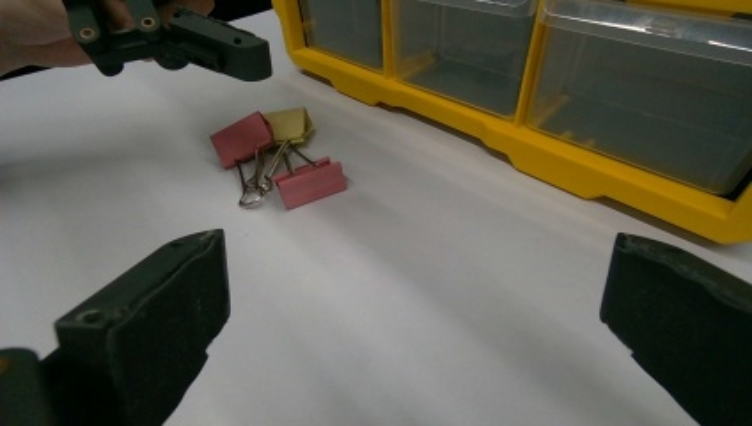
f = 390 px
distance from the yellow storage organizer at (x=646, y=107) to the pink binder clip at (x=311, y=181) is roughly 190 mm
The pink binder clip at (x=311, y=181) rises 19 mm from the table.
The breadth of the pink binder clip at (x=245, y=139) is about 29 mm.
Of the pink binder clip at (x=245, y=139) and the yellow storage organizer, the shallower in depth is the yellow storage organizer.
